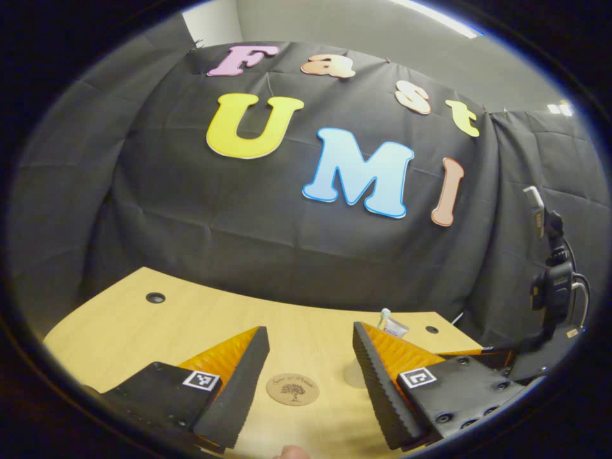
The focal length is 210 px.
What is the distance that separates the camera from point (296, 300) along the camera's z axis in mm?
790

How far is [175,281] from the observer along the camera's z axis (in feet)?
1.946

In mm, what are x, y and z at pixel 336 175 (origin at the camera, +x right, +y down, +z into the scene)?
(115, -230, 733)

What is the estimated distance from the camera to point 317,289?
0.792 m

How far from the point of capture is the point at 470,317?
699 mm

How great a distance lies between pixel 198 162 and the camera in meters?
0.673

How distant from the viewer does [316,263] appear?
77.3 cm

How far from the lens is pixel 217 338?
400 mm

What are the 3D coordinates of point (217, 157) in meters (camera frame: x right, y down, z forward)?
(-0.337, -0.310, 0.679)

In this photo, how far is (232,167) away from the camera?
69.0 cm

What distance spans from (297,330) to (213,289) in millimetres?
331

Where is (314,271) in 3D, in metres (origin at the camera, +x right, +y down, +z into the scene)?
(0.033, 0.187, 0.777)

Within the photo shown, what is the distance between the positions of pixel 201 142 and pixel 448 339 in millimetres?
1307

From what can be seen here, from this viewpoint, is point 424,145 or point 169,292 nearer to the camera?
point 169,292

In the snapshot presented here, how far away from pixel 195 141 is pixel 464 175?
1.259 metres

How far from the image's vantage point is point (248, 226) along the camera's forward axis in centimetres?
72.6

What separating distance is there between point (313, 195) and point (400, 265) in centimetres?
51.2

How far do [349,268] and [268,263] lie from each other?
0.320 metres

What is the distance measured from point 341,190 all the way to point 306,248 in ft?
0.914

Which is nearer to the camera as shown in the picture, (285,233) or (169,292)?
(169,292)
